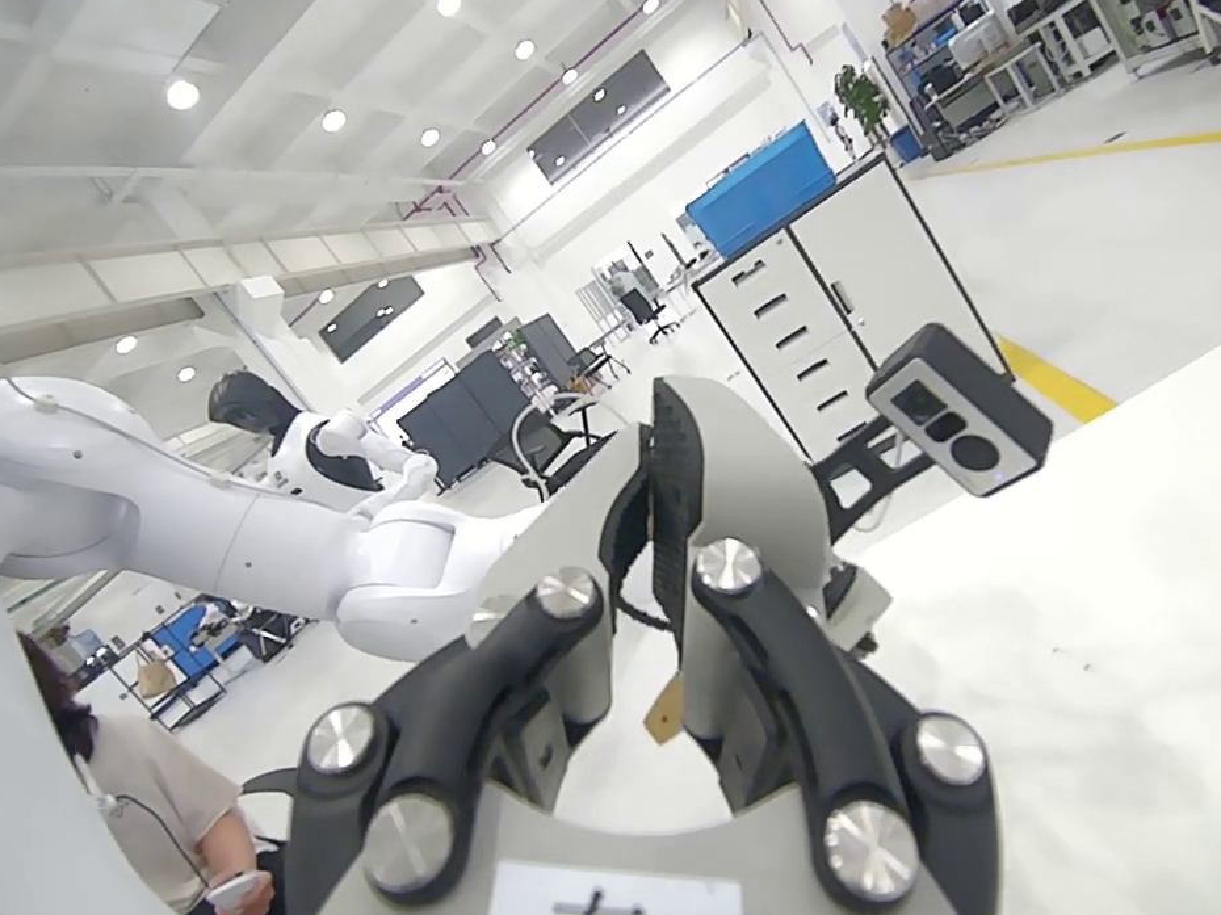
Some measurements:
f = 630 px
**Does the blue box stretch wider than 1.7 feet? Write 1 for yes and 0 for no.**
0

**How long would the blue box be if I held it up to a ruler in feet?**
~1.3 feet.

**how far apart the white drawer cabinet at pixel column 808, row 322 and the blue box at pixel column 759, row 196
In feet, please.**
~1.6 feet.

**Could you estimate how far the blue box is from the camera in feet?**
~6.1 feet.

